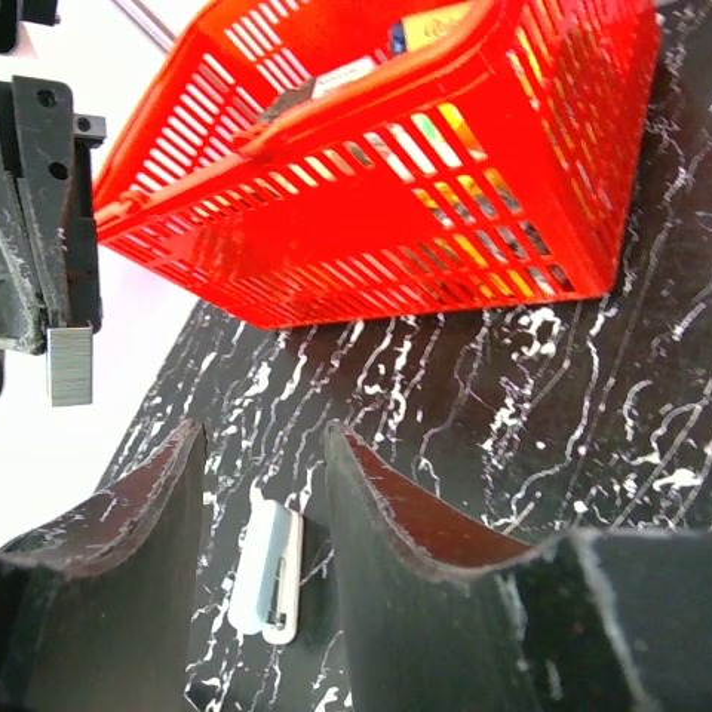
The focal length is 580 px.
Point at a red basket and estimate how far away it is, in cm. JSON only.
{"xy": [330, 214], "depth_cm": 39.3}
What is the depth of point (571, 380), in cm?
38.8
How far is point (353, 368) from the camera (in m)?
0.55
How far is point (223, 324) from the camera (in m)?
0.76
